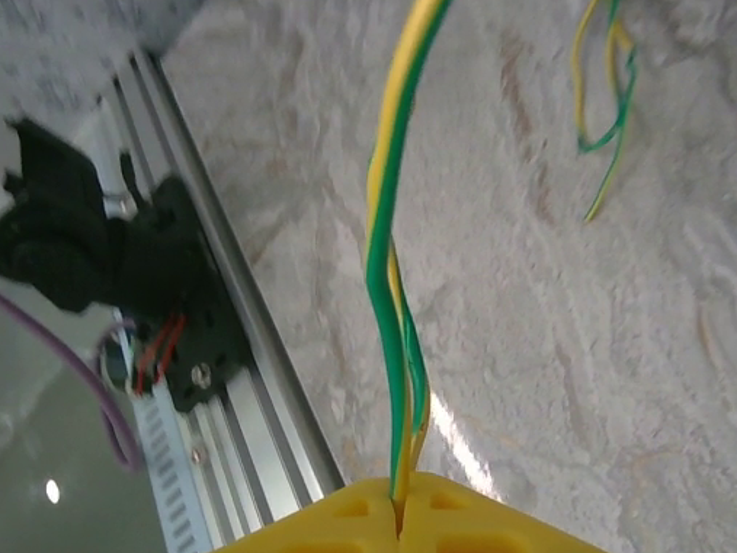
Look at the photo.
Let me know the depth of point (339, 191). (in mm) approx. 361 millimetres
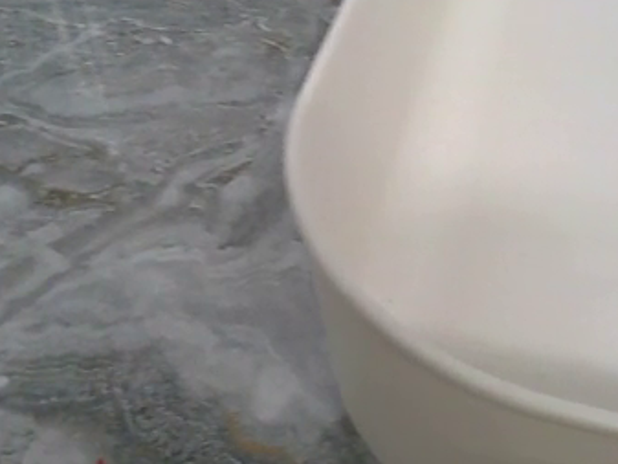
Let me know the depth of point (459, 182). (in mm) approx. 214 millimetres
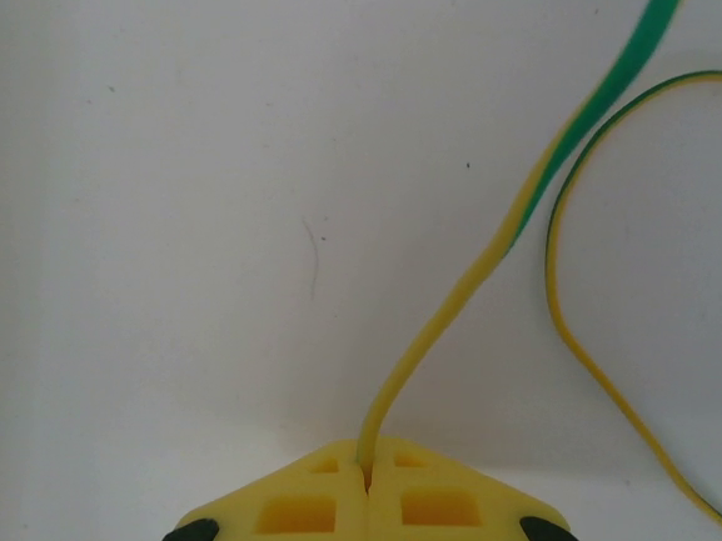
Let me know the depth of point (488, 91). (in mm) approx. 93 millimetres
